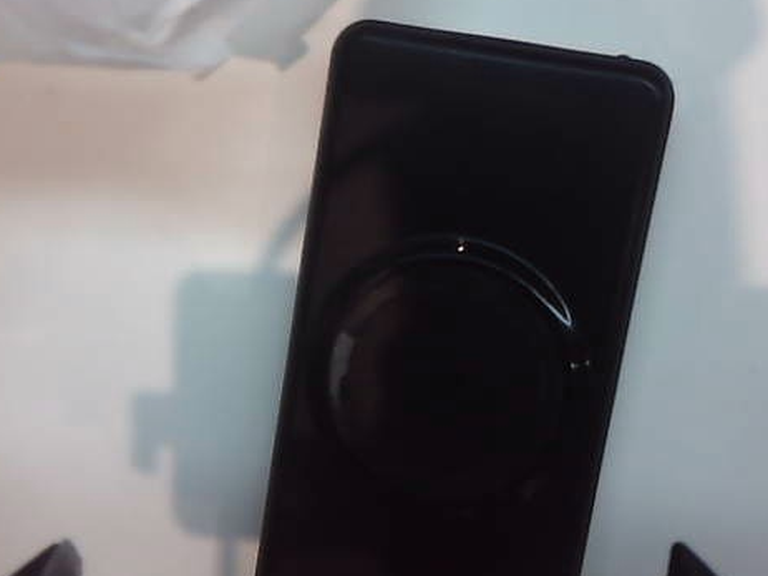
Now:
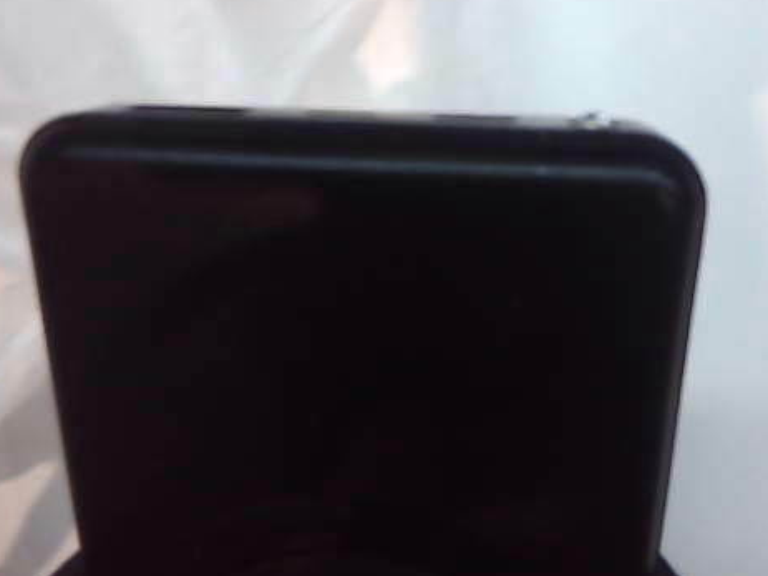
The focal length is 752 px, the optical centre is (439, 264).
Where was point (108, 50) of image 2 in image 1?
out of view
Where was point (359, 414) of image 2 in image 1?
moved
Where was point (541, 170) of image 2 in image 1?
moved
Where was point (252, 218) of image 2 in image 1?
moved
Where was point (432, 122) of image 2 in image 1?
moved
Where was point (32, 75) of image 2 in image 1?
out of view
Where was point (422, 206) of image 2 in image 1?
moved
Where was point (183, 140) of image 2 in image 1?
on the gripper
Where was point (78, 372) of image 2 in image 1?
on the gripper
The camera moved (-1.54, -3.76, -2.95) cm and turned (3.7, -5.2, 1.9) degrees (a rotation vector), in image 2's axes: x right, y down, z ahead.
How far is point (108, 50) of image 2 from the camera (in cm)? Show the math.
Match in image 1: out of view, so can't triangulate
Depth by eye: about 21.7 cm
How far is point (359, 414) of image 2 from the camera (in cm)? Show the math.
Match in image 1: it moved, so can't triangulate
Depth by eye: about 8.2 cm
